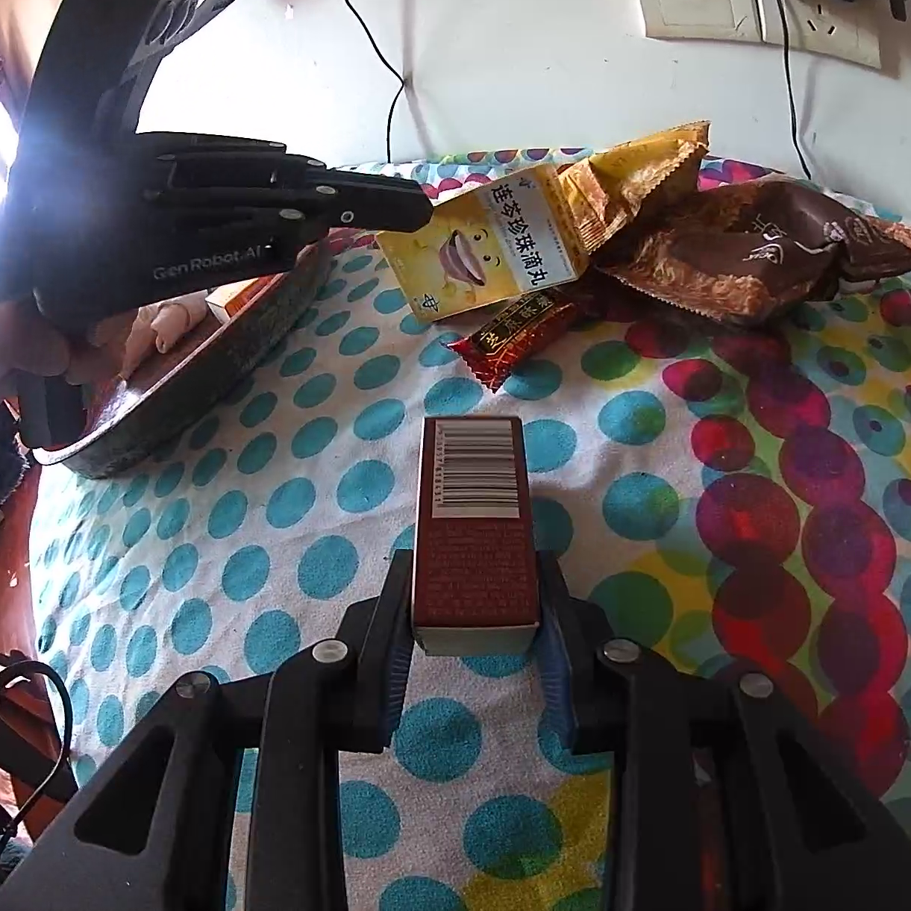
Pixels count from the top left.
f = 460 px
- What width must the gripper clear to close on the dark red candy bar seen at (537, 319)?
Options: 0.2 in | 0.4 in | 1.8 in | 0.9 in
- 0.9 in
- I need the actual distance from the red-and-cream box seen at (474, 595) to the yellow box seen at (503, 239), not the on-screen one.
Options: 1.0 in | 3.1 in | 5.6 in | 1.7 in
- 5.6 in
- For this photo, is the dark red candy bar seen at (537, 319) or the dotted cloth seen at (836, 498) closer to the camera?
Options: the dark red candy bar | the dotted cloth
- the dotted cloth
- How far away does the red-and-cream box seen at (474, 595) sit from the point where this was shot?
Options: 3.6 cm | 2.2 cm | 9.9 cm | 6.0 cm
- 9.9 cm
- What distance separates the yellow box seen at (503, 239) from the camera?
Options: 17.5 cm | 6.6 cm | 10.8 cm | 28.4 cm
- 17.5 cm
